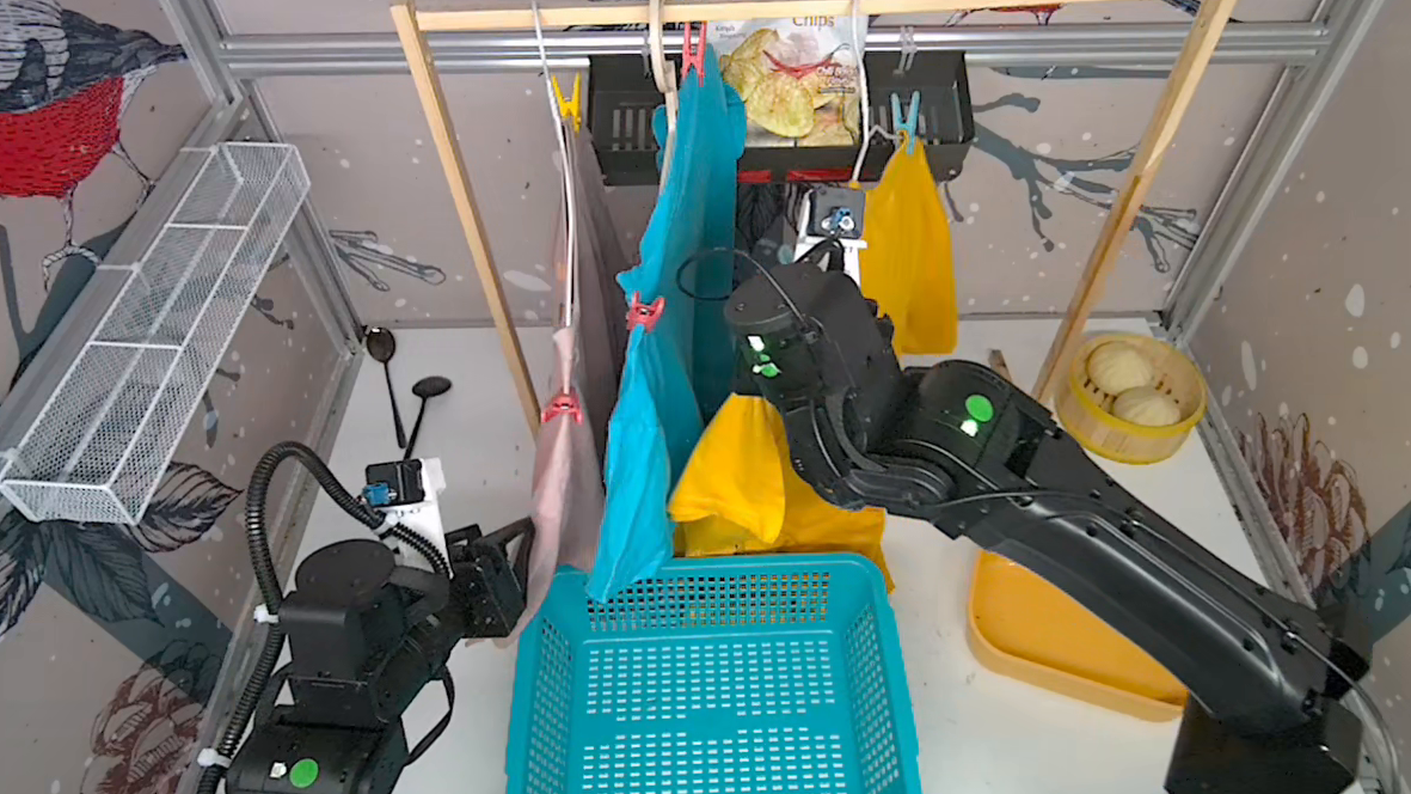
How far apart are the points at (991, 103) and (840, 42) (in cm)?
27.4
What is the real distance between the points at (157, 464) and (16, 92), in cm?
32.9
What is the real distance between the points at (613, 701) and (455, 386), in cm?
49.6
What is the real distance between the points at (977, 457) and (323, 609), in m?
0.373
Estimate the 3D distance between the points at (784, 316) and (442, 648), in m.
0.349
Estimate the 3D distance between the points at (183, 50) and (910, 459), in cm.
90.8
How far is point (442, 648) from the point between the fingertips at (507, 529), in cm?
14.3
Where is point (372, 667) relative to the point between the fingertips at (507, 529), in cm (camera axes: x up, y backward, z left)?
-5.2, 20.3, 3.2
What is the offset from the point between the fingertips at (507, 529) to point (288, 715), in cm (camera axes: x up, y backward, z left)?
-8.5, 19.4, 8.7
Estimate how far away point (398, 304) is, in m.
1.255
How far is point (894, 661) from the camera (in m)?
0.813
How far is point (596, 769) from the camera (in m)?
0.844
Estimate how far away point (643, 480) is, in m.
0.641
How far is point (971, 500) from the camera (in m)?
0.426
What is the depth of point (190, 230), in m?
0.864
